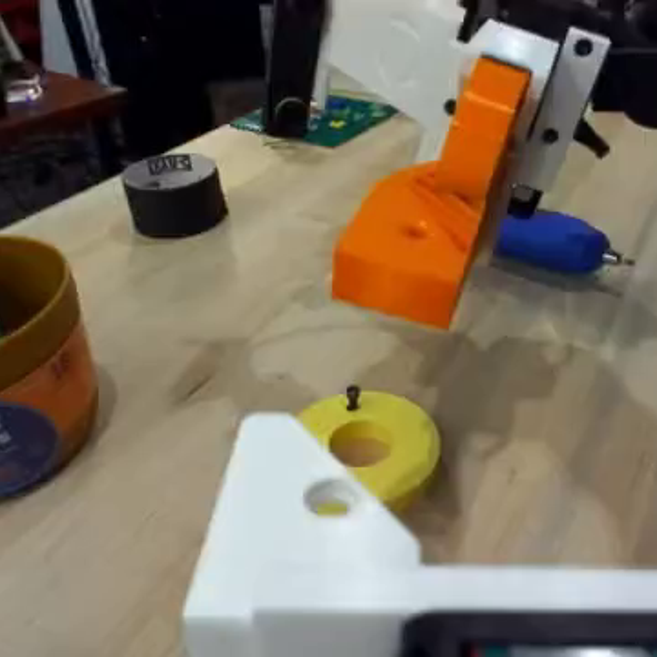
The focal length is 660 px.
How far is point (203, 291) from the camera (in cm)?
53.7
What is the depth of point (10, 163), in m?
3.25
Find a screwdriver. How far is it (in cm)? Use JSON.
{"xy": [559, 239], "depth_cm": 53.0}
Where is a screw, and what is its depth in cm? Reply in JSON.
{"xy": [351, 396], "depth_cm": 39.5}
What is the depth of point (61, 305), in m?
0.34
